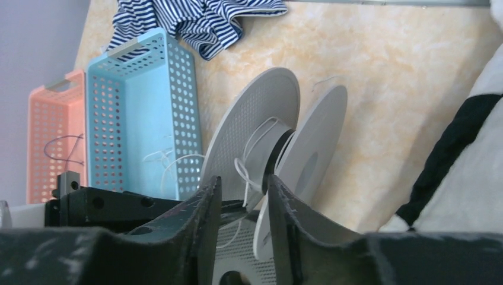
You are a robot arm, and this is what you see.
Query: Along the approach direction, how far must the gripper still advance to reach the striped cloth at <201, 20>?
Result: 40.2cm
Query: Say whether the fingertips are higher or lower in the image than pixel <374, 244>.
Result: higher
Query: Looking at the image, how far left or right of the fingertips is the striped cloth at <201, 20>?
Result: left: 8.7cm
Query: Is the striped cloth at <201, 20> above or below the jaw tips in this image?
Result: above
